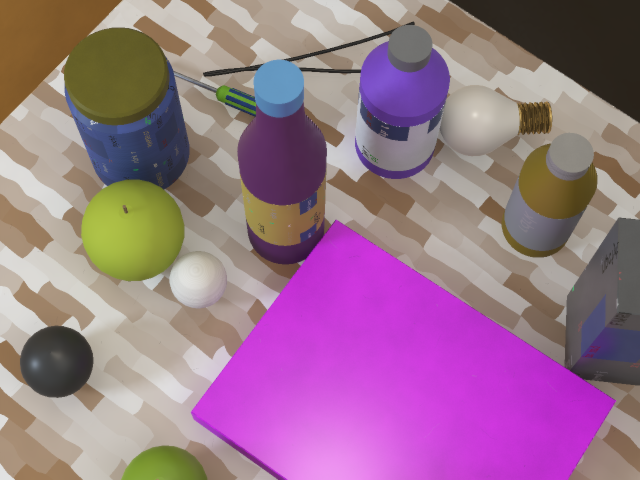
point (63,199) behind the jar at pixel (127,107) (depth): 0.119 meters
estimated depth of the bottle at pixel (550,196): 0.793 meters
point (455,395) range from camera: 0.817 meters
